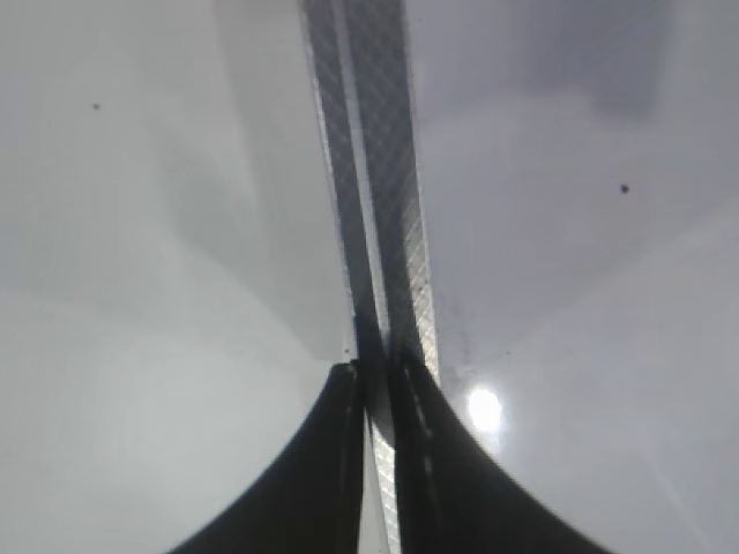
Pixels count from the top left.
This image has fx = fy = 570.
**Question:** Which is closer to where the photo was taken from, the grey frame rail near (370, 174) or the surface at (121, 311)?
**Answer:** grey frame rail near (370, 174)

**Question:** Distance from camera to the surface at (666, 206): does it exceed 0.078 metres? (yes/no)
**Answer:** Yes

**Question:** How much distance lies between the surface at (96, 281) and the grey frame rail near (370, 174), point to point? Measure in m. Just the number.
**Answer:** 0.076

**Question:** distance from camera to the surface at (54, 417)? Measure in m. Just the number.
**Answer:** 0.162

